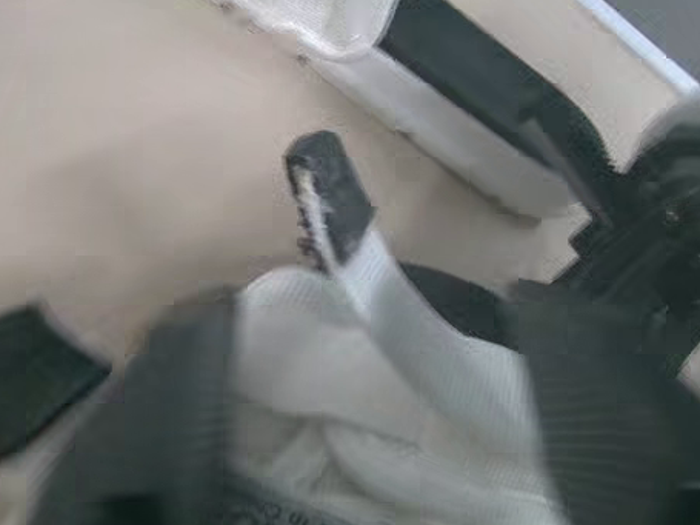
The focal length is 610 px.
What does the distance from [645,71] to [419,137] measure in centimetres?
38.5

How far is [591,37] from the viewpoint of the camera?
0.481m

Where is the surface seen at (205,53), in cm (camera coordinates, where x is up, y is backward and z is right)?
(6.6, -19.1, -4.6)

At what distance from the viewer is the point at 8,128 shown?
0.134 metres

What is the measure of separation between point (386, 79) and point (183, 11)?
7.5cm

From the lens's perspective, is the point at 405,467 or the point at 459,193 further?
the point at 459,193

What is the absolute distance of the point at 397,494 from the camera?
0.314 ft

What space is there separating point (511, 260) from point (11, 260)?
0.171 meters

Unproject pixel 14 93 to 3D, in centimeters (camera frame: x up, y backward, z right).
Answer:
(4.0, -14.1, -7.9)

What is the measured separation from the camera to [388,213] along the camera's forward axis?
20.2 centimetres

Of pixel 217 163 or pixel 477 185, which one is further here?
pixel 477 185

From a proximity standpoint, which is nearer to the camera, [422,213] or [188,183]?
[188,183]

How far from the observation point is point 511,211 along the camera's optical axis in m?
0.252

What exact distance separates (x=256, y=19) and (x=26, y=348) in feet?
0.512

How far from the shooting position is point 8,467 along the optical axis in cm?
9.4

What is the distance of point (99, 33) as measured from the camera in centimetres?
16.9

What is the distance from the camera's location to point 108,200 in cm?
13.8

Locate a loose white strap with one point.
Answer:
[362, 297]
